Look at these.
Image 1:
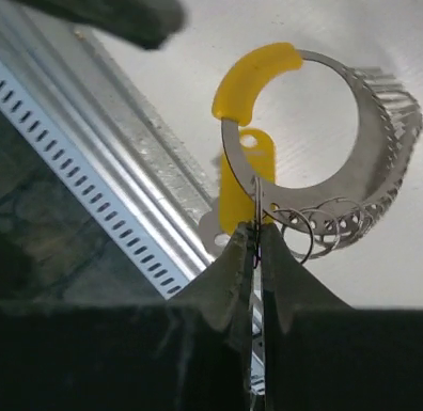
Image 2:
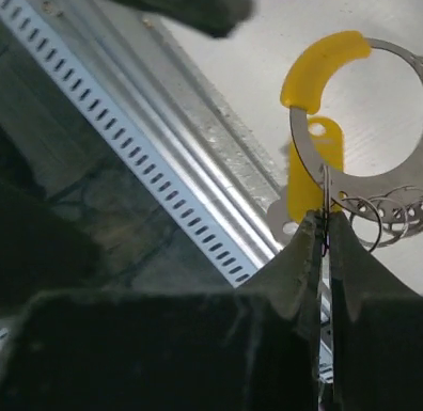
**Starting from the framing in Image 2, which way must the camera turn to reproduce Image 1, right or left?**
right

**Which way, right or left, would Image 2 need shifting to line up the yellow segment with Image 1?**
left

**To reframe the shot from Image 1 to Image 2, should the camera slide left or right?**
left

